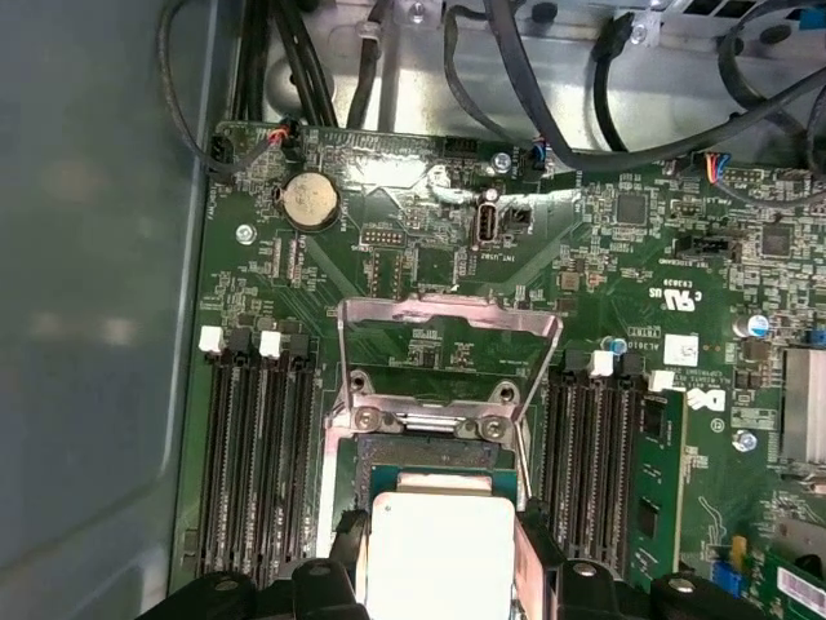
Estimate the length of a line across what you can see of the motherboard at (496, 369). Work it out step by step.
Real size ~ 22.9 cm
Edges: (192, 355), (811, 384)
Size in pixels = sqrt((811 - 192)**2 + (384 - 355)**2) = 620 px
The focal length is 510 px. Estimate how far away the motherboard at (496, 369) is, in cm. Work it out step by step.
Depth = focal length * real size / size in pixels = 510 * 22.9 / 620 = 18.8 cm
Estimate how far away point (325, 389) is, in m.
0.19
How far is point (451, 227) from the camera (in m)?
0.20
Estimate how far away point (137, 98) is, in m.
0.14
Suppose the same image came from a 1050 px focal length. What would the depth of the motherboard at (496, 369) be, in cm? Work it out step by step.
Depth = focal length * real size / size in pixels = 1050 * 22.9 / 620 = 38.8 cm
